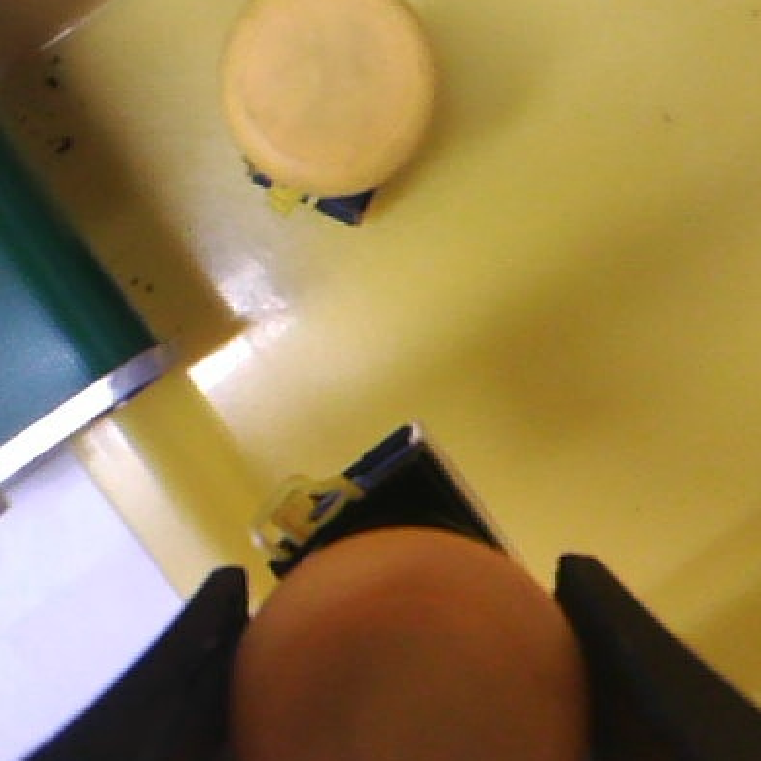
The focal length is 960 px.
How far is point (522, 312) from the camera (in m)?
0.246
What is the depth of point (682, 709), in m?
0.080
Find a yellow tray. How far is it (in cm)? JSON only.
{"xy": [686, 283], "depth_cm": 24.7}
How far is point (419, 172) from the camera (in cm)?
24.2
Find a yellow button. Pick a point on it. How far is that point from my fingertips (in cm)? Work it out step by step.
Where the fingertips would meet: pixel (422, 639), depth ≈ 11.7 cm
Yellow button: pixel (327, 63), depth ≈ 16.5 cm
Forward = object depth − fingertip depth = 16.5 − 11.7 = 4.8 cm
Right of the fingertips ≈ -1.5 cm
Down from the fingertips ≈ -8.6 cm
Distance = √(forward² + right² + down²) = √(4.8² + (-1.5)² + (-8.6)²) = 10.0 cm
